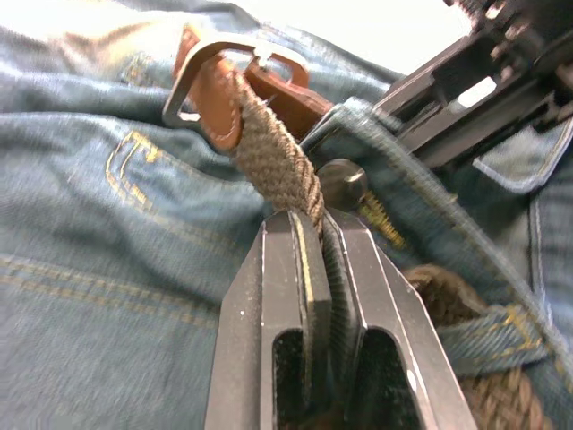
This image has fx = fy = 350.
How far off is the point at 64,157 from whoever took this picture (millimeters)? Digits only.
156
Tell me the distance from the viewpoint to the belt at 277,175. Use millimeters. Digits only.
96
Depth check: which is nearer the camera, the point at 295,274 or the point at 18,133?
point at 295,274
Which is nearest the camera out of the point at 93,251 and the point at 524,167?
point at 93,251
Which of the point at 302,409 or the point at 390,90 is the shorter distance from the camera?
point at 302,409
How far would I have to move to get from the point at 64,157 to the belt at 277,175 in a straight line (millimeters)? Digits only.
115
The point at 302,409 from the point at 295,274, distance (millimeters)? Digits only.
25
